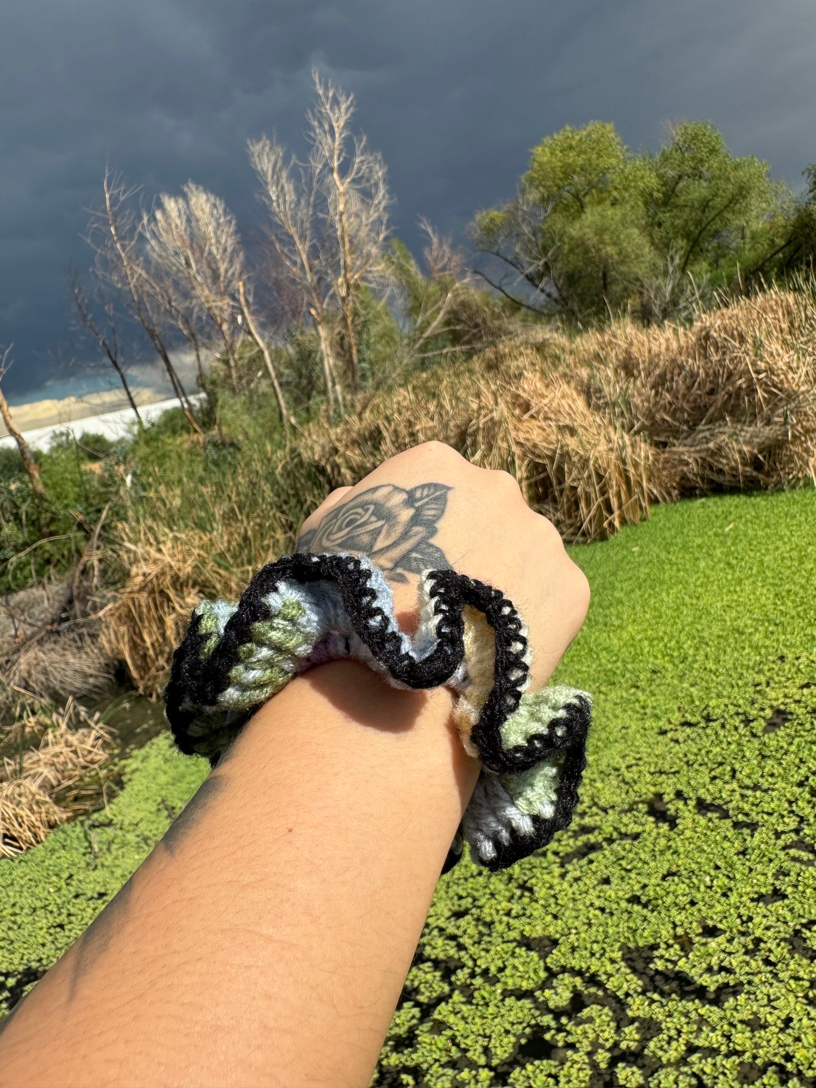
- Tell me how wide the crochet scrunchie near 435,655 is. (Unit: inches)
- I'd estimate 4.5 inches.
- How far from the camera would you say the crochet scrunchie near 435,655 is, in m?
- Estimated at 0.243 metres.
